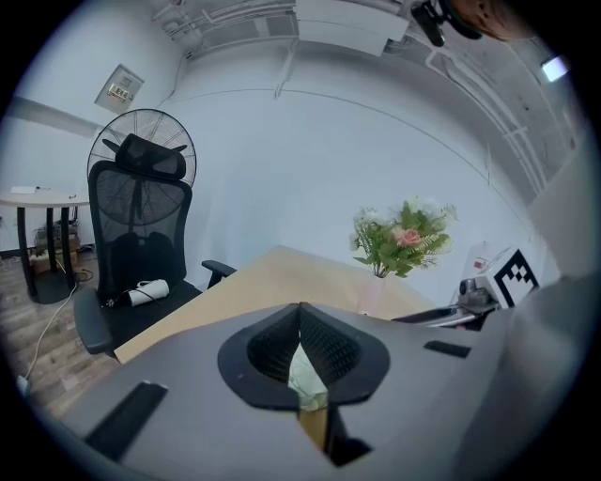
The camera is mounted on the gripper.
Looking at this photo, what's the depth of the spot at pixel 273,176? Answer in millimetres. Tell me briefly.
Answer:
Its depth is about 1029 mm.
Looking at this photo, what's the depth of the spot at pixel 328,302? Answer in millimetres. Tell me briefly.
Answer:
Its depth is about 394 mm.
Looking at this photo, what's the depth of the spot at pixel 257,167? Answer in millimetres. Tell me briefly.
Answer:
Its depth is about 1034 mm.
Looking at this photo, what's the depth of the spot at pixel 416,156? Answer in millimetres. Tell me briefly.
Answer:
Its depth is about 917 mm.
